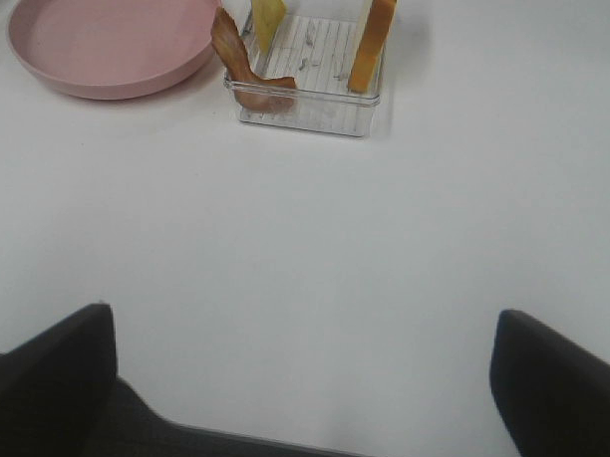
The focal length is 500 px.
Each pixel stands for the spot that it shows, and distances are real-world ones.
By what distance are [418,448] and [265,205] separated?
0.204m

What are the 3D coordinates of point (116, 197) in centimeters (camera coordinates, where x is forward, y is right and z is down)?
(40.3, -15.2, -2.5)

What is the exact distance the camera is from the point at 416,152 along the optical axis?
0.436 metres

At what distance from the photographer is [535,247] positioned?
0.384 metres

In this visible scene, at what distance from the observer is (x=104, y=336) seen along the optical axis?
113 millimetres

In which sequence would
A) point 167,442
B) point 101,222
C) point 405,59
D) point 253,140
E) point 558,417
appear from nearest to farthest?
point 558,417
point 167,442
point 101,222
point 253,140
point 405,59

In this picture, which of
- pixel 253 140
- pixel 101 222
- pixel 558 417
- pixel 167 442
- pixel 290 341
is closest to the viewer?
pixel 558 417

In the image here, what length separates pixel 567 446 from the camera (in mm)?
94

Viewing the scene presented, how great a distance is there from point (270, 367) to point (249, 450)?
0.050m

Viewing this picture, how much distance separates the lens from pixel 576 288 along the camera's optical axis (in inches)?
14.41

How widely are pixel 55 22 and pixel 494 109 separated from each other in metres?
0.448

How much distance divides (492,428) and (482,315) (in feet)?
0.245

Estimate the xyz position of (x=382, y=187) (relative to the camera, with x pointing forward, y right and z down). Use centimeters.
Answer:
(41.4, 6.4, -3.4)

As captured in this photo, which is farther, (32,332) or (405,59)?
(405,59)

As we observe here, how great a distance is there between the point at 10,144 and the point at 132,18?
0.189 meters

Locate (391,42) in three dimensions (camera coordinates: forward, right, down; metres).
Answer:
(0.521, 0.091, -0.196)

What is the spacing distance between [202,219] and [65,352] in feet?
0.988

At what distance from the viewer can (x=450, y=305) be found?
35.7 cm

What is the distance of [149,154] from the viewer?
429mm

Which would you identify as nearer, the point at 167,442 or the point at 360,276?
the point at 167,442

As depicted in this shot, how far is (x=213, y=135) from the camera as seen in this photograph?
44.2 cm

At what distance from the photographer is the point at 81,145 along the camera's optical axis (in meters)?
0.433

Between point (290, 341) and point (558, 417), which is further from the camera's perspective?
point (290, 341)
